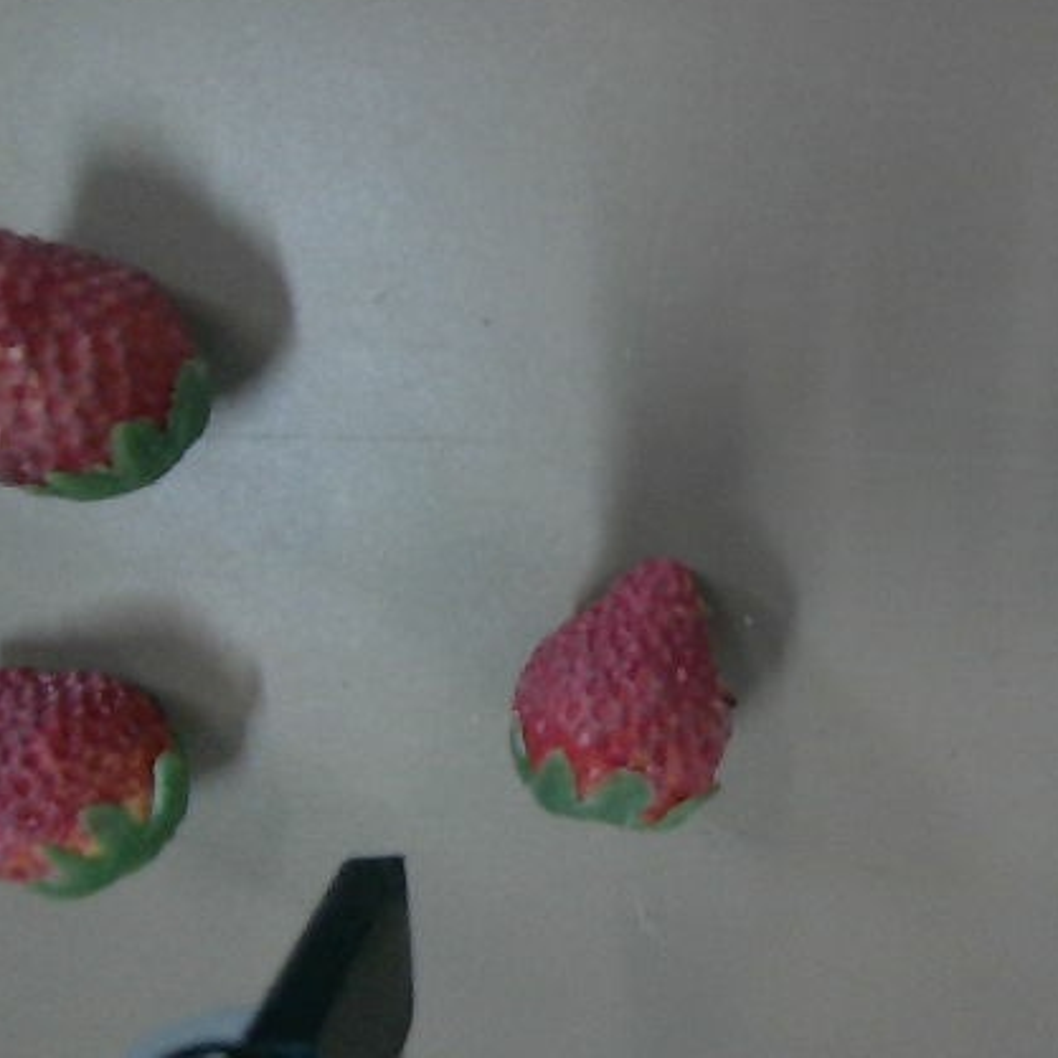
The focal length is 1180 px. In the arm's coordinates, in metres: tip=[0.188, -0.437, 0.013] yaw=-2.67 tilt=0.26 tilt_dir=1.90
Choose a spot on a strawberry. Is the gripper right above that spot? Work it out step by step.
Strawberry: at (62, 384)
Where the gripper would land: (755, 756)
Gap right in the image: about -0.081 m
Gap up in the image: about 0.072 m
Image right, in the arm's axes = (cos(yaw), sin(yaw)) = (cos(-2.67), sin(-2.67)) = (-0.891, -0.454)
Image up, in the arm's axes = (-sin(yaw), cos(yaw)) = (0.454, -0.891)
Move = gap right * image right + gap up * image up = -0.081 * (-0.891, -0.454) + 0.072 * (0.454, -0.891) = (0.105, -0.027) m
New position = tip + move = (0.188, -0.437) + (0.105, -0.027) = (0.293, -0.464) m
Distance to move = sqrt(0.105^2 + (-0.027)^2) = 0.108 m
Lined up (within 0.02 m)? 0.108 >= 0.02, so no
